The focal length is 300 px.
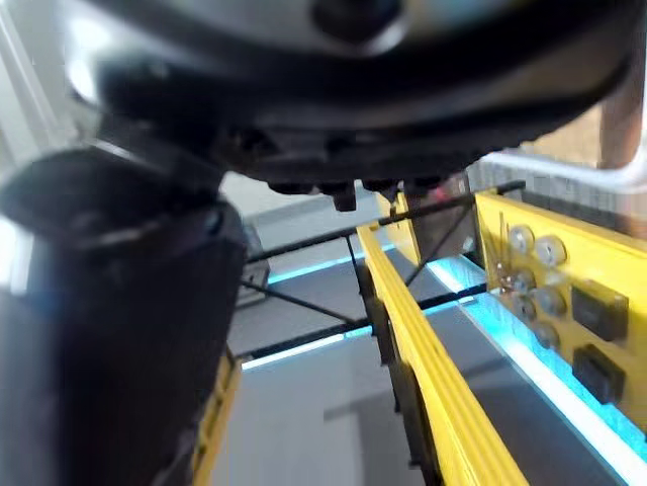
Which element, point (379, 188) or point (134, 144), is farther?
point (379, 188)

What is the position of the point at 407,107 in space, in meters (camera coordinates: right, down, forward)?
(0.014, -0.025, 0.054)

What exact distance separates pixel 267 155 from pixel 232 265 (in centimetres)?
2.3

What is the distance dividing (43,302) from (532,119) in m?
0.08

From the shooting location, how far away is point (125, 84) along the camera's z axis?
0.05 metres

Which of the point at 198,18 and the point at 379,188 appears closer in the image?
the point at 198,18

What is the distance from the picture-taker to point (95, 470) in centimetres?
4.8

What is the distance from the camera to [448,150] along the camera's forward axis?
0.06m

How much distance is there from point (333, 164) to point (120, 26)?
1.59 inches

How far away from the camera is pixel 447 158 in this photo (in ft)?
0.22

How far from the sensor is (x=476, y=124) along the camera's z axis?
0.06 metres

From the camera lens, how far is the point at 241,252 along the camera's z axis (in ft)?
0.21

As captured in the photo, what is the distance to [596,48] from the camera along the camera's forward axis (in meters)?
0.05

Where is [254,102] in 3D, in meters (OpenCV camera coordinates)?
(-0.012, -0.024, 0.049)

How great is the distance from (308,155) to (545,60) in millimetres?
42

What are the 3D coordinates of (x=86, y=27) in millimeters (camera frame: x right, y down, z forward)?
(-33, -30, 41)

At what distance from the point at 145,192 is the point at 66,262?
0.55 inches

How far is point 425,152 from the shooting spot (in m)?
0.06

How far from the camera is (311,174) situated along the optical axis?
0.224ft

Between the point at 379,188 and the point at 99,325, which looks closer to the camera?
the point at 99,325

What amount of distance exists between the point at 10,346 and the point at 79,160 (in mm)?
28
